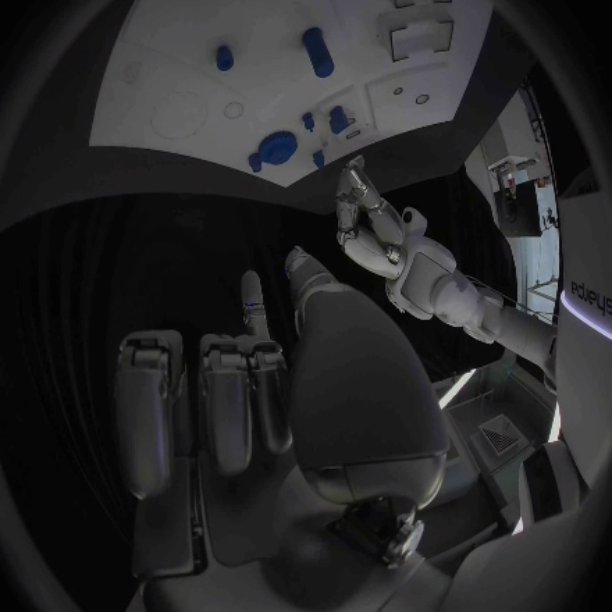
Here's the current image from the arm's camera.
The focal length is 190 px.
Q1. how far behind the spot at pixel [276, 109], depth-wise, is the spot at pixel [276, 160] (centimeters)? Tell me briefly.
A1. Depth-wise, the spot at pixel [276, 160] exceeds the spot at pixel [276, 109] by 8.5 centimetres.

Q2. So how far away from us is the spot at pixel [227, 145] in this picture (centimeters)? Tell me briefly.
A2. The distance from the camera to the spot at pixel [227, 145] is 21.4 centimetres.

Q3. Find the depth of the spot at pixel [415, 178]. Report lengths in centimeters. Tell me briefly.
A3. From the lens, the spot at pixel [415, 178] is about 57.2 centimetres away.

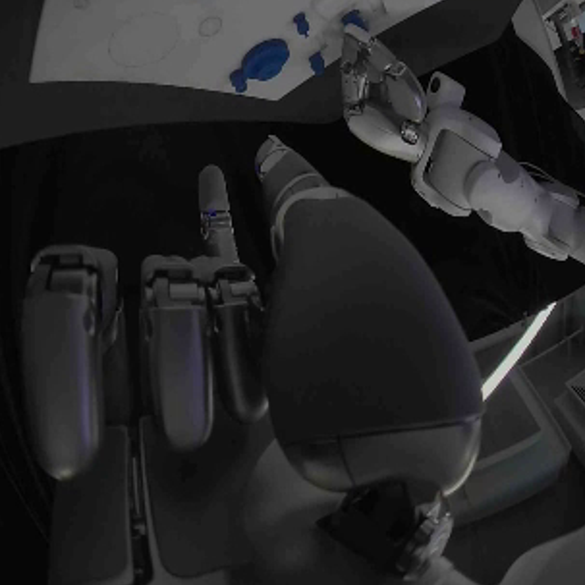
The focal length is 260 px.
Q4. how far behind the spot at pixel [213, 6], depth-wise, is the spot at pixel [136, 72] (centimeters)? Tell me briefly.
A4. Depth-wise, the spot at pixel [136, 72] exceeds the spot at pixel [213, 6] by 2.9 centimetres.

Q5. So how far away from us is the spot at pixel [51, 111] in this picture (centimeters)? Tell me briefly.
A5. The distance from the camera to the spot at pixel [51, 111] is 15.6 centimetres.

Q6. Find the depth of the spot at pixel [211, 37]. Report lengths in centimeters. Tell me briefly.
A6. From the lens, the spot at pixel [211, 37] is about 18.8 centimetres away.

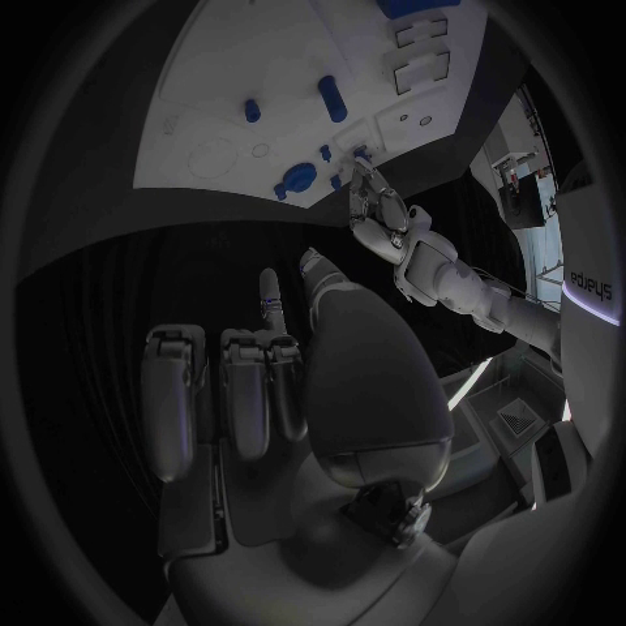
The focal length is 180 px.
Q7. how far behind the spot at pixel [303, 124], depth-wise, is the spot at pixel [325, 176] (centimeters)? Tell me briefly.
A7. Depth-wise, the spot at pixel [325, 176] exceeds the spot at pixel [303, 124] by 16.0 centimetres.

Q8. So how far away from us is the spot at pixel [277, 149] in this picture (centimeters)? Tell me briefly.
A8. The distance from the camera to the spot at pixel [277, 149] is 19.8 centimetres.

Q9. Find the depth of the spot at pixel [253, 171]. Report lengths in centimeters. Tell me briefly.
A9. From the lens, the spot at pixel [253, 171] is about 22.3 centimetres away.

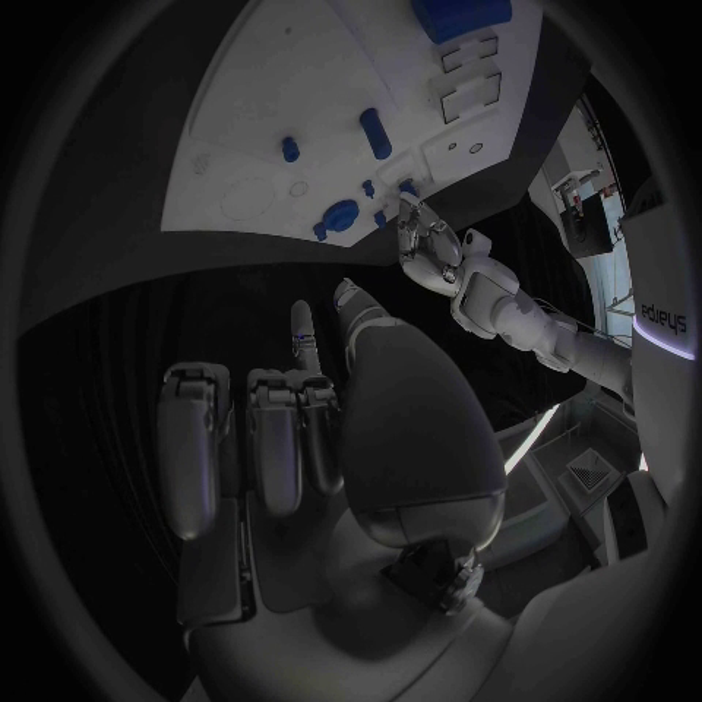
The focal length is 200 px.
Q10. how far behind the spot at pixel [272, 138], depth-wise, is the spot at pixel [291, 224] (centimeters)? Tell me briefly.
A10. Depth-wise, the spot at pixel [291, 224] exceeds the spot at pixel [272, 138] by 15.6 centimetres.

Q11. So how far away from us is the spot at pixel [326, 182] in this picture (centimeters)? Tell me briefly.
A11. The distance from the camera to the spot at pixel [326, 182] is 21.2 centimetres.

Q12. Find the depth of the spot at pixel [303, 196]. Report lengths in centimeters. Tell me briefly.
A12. From the lens, the spot at pixel [303, 196] is about 22.2 centimetres away.

